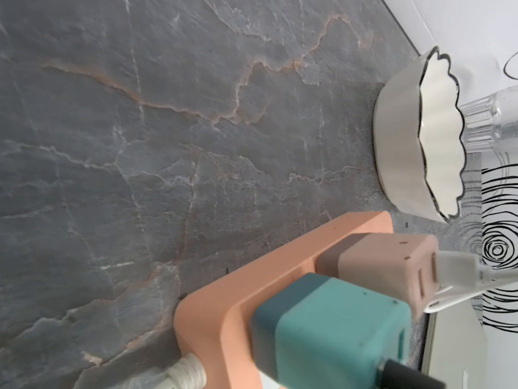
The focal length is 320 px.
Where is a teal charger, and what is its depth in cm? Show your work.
Pixel: (330, 327)
Edges: (264, 302), (379, 363)
Size in pixels = √((379 − 264)² + (363 − 302)²) = 130 px
Actual size ≈ 4.4 cm
Distance = focal length × actual size / size in pixels = 320 × 4.4 / 130 = 10.8 cm
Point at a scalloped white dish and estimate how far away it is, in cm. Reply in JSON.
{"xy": [418, 120], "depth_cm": 23.2}
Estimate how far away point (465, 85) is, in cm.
50.9
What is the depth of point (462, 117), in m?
0.327
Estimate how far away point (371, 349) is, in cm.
9.3
